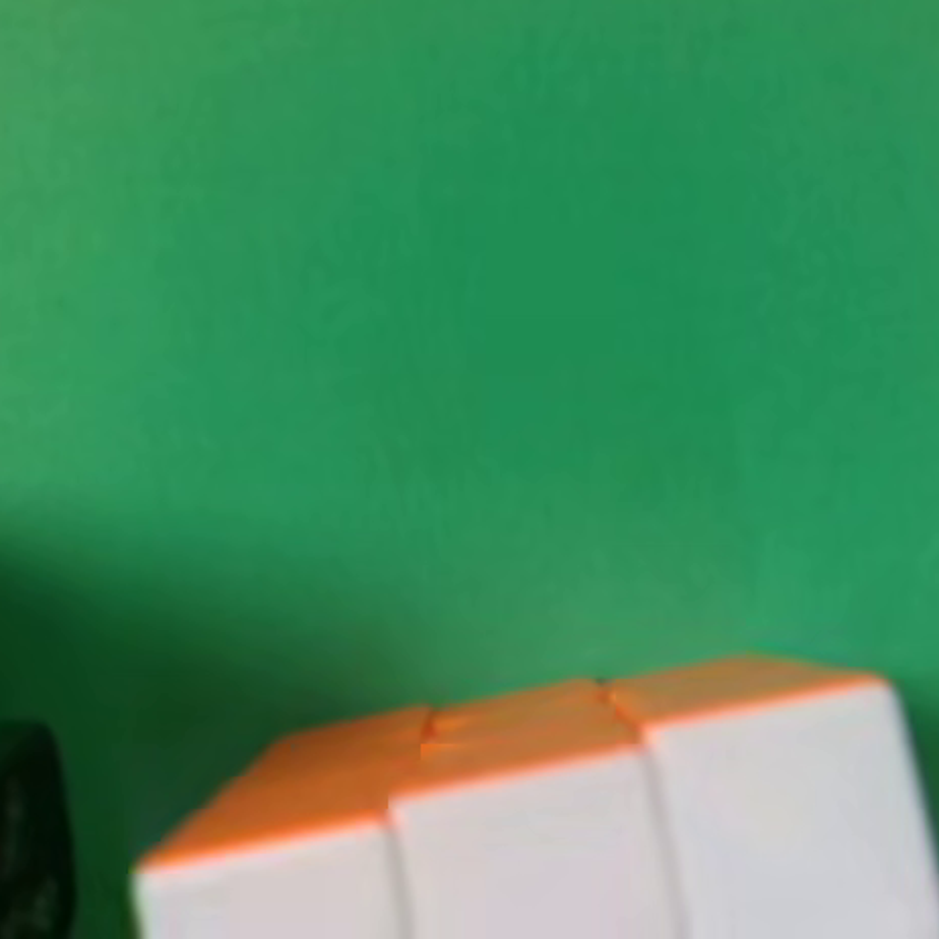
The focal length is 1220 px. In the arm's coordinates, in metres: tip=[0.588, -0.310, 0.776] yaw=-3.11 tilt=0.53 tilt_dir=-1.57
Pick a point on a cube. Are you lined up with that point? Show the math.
Cube: at (588, 828)
Where the gripper would land: (528, 773)
Gap right in the picture ≈ 0.004 m
Gap up in the picture ≈ -0.001 m
Picture right, in the arm's axes = (cos(yaw), sin(yaw)) = (cos(-3.11), sin(-3.11)) = (-1.000, -0.032)
Picture up, in the arm's axes = (-sin(yaw), cos(yaw)) = (0.032, -1.000)
Move = gap right * picture right + gap up * picture up = 0.004 * (-1.000, -0.032) + (-0.001) * (0.032, -1.000) = (-0.004, 0.001) m
Goal = tip + move = (0.588, -0.310) + (-0.004, 0.001) = (0.584, -0.309) m
Length of the move = sqrt((-0.004)^2 + 0.001^2) = 0.004 m
Lined up (within 0.02 m)? 0.004 < 0.02, so yes
